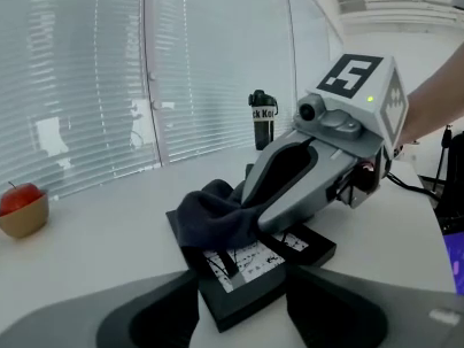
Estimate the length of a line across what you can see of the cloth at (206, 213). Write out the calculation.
Physical size ≈ 7.1 cm
Opposite edges: (176, 210), (256, 219)
Apparent size = √((256 - 176)² + (219 - 210)²) = 81 px
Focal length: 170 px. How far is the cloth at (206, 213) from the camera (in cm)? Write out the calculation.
Distance = focal length · physical size / apparent size = 170 · 7.1 / 81 = 14.9 cm
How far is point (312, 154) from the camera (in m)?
0.152
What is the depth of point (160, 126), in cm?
49.9
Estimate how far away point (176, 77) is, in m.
0.497
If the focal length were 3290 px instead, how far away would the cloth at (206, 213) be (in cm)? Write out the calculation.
Distance = focal length · physical size / apparent size = 3290 · 7.1 / 81 = 288.4 cm
